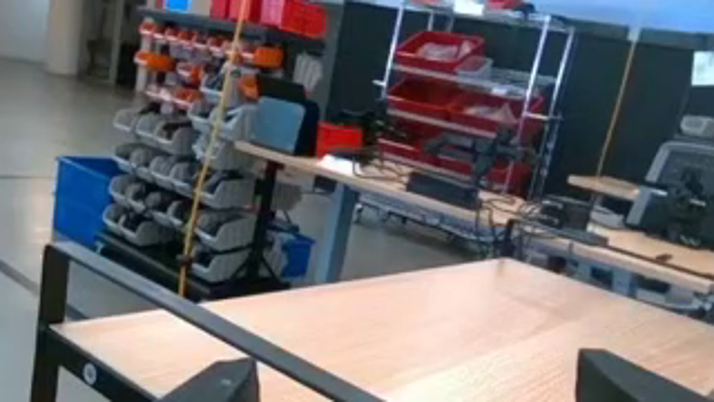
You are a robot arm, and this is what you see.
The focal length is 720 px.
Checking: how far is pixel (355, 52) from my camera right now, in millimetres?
5582 millimetres

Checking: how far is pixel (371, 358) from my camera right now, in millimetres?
314 millimetres

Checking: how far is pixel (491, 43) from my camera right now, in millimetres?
5279 millimetres

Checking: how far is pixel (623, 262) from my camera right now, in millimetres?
2018 millimetres

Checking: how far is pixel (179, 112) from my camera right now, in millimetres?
3361 millimetres

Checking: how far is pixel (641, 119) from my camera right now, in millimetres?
4848 millimetres

